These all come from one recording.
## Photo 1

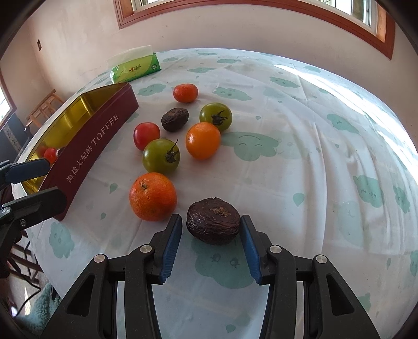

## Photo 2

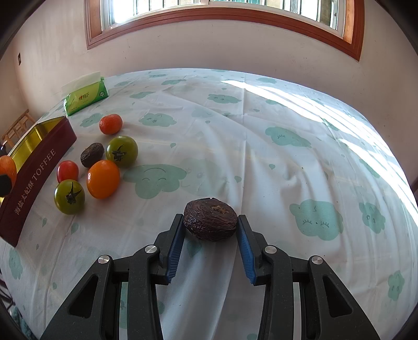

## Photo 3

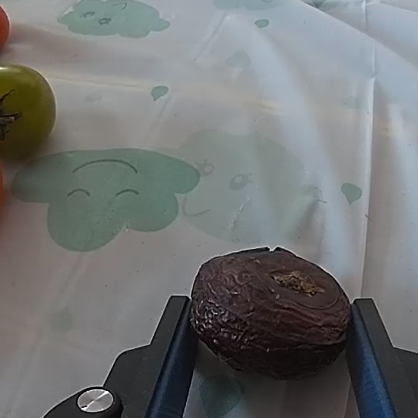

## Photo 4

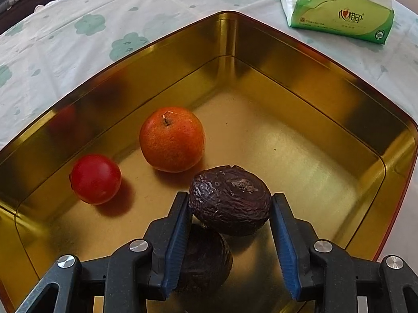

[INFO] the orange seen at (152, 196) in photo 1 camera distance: 11cm
